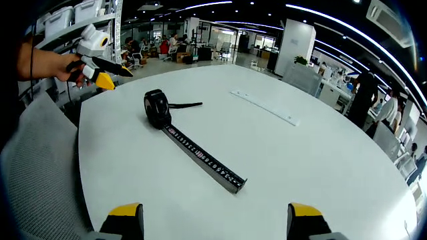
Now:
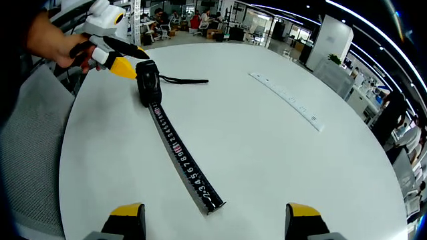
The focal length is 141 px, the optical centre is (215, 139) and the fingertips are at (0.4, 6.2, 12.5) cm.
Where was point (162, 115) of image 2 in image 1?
[177, 133]
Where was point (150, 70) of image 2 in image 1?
[160, 97]
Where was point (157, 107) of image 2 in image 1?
[170, 128]
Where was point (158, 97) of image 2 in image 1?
[169, 120]
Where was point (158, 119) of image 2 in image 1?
[174, 137]
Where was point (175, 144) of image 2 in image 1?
[197, 151]
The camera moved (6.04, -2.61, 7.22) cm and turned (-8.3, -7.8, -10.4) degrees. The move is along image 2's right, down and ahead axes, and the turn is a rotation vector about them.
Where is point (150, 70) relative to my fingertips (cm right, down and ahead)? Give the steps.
Match in image 1: (160, 97)
Lens distortion: too large to triangulate
Depth ≈ 22.9 cm
Right of the camera ≈ -12.6 cm
Down from the camera ≈ -13.3 cm
From the fingertips = (right, down, depth) − fingertips = (-12.6, -13.3, 22.9) − (0.4, 6.2, 12.5) = (-13.0, -19.5, 10.4) cm
Is that point where the fingertips would close? no
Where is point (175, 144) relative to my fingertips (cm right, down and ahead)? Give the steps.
Match in image 1: (197, 151)
Lens distortion: small
Corrected for the turn = (197, 151) rotated by (8.3, 7.8, 10.4) degrees = (216, 129)
Shift in x = 216 − 175 = 41 px
Pixels from centre = 216 − 215 = 1 px
Depth = (focal length × move right − pixels from centre × move ahead) ÷ shift = (141 × 6.04 − 1 × 7.22) ÷ 41 = (851.64 − 7.22) ÷ 41 = 844.42 ÷ 41 = 20.6 cm
Right of the camera ≈ -6.1 cm
Down from the camera ≈ 0.8 cm
From the fingertips = (right, down, depth) − fingertips = (-6.1, 0.8, 20.6) − (0.4, 6.2, 12.5) = (-6.5, -5.4, 8.1) cm
Is that point where the fingertips would close? no
